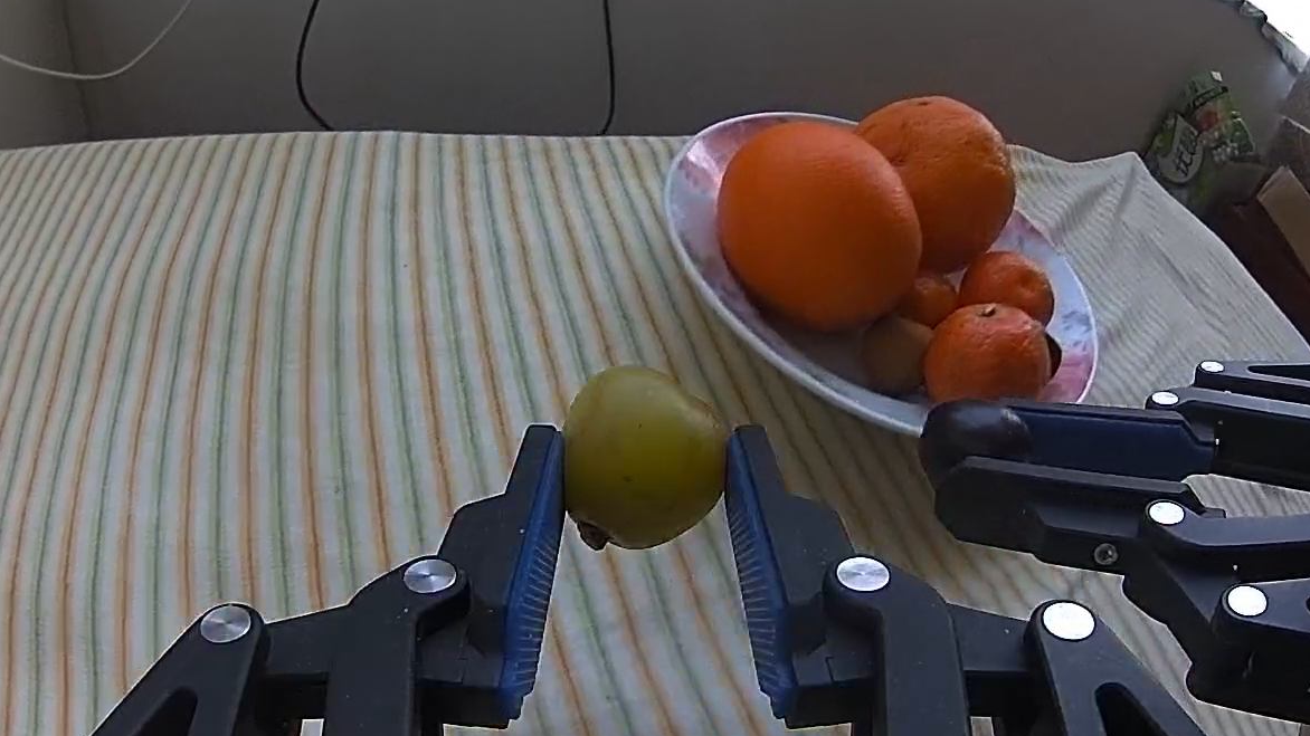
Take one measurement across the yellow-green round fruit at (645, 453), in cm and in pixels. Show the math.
Physical size ~ 3.3 cm
Opposite edges: (645, 368), (645, 550)
Size in the image = 550 - 368 = 182 px
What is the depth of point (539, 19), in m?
0.469
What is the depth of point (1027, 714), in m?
0.060
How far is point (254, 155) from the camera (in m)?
0.258
